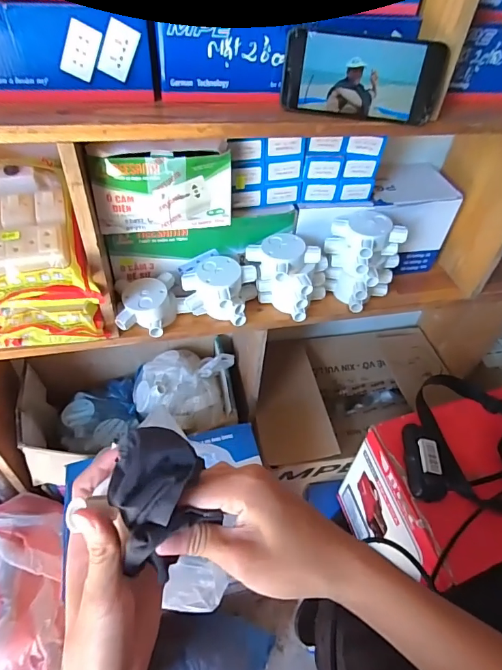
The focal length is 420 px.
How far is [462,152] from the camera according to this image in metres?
0.717

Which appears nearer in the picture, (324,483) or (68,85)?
(68,85)

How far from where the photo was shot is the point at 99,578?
259mm

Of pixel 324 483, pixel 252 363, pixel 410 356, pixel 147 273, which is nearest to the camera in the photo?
pixel 147 273

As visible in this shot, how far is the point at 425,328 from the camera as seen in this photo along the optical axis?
1.033 metres

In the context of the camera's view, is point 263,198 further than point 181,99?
Yes

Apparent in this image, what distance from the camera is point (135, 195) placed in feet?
1.654

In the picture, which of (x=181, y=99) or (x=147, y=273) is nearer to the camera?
(x=181, y=99)

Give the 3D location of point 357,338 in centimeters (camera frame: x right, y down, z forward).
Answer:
(26.2, 0.9, 103.1)

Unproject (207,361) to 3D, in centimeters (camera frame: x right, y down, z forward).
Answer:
(-9.3, 5.5, 88.1)

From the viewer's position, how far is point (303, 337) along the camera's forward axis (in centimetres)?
101.0

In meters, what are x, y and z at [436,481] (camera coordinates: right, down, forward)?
(0.255, 0.201, 0.574)

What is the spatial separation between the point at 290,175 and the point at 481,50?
0.861ft

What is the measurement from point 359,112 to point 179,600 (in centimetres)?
60.9

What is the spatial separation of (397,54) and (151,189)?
0.305m

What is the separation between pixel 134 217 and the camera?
20.93 inches

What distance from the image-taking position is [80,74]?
1.407 ft

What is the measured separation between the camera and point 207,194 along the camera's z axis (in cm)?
53.8

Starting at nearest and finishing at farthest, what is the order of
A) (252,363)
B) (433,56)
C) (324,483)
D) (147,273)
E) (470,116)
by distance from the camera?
(433,56)
(470,116)
(147,273)
(252,363)
(324,483)

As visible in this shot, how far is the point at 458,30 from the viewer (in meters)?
0.424

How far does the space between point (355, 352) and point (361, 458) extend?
1.229 ft

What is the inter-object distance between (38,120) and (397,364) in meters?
0.816

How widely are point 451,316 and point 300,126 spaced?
66.7 cm
